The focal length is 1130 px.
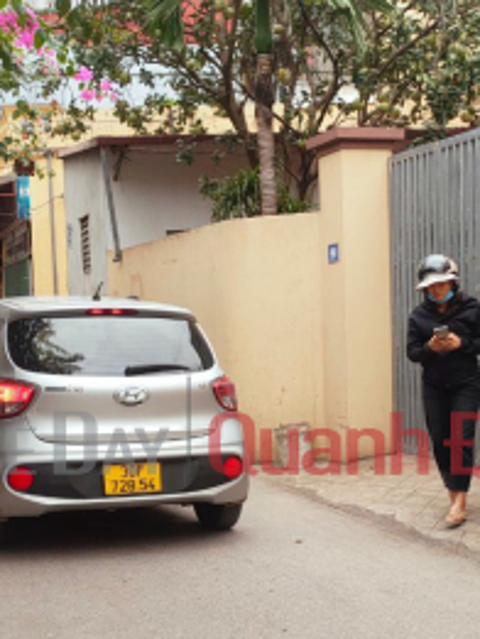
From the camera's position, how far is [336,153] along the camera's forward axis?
10590mm

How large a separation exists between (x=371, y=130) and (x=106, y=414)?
4812mm

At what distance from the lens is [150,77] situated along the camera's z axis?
45.5ft

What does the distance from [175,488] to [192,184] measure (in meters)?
11.1

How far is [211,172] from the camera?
1726 cm

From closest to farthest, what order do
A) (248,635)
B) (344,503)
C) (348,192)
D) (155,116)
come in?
(248,635)
(344,503)
(348,192)
(155,116)

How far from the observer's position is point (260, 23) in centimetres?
586

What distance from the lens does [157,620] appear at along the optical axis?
5.48 meters

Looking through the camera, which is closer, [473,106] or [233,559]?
[233,559]

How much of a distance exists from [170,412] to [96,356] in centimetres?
57

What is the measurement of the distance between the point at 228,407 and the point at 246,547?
90cm

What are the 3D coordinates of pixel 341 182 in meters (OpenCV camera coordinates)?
(0.93, -1.24, 10.52)

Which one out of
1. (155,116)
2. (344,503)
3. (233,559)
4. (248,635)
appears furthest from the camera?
(155,116)

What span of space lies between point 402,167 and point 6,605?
5.97 m

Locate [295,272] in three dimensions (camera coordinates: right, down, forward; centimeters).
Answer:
(55, -46, 1140)

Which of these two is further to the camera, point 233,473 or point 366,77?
point 366,77

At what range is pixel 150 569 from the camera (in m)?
6.53

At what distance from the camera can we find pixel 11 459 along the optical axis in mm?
6579

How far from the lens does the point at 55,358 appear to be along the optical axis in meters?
6.82

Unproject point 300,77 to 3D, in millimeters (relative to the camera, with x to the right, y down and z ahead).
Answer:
(712, -2870, 13818)

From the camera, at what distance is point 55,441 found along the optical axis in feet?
21.7

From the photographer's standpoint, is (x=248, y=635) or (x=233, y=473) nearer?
(x=248, y=635)

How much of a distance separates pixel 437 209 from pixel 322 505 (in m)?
2.76
